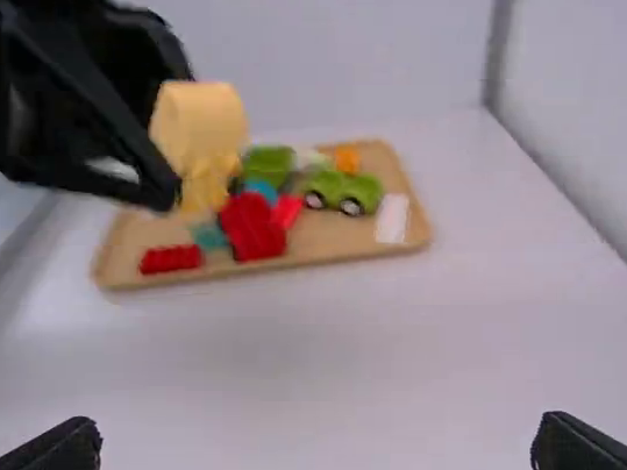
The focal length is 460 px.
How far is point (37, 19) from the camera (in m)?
0.161
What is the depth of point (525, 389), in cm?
35.3
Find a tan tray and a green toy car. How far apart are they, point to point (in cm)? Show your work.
Tan tray: at (323, 237), depth: about 52.5 cm
Green toy car: at (355, 194), depth: about 53.5 cm
Offset in the image plane: about 6.3 cm
Depth offset = 53.5 - 52.5 = 1.0 cm
Distance = sqrt(offset in the image plane^2 + depth offset^2) = sqrt(6.3^2 + 1.0^2) = 6.4 cm
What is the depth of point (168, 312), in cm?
45.8
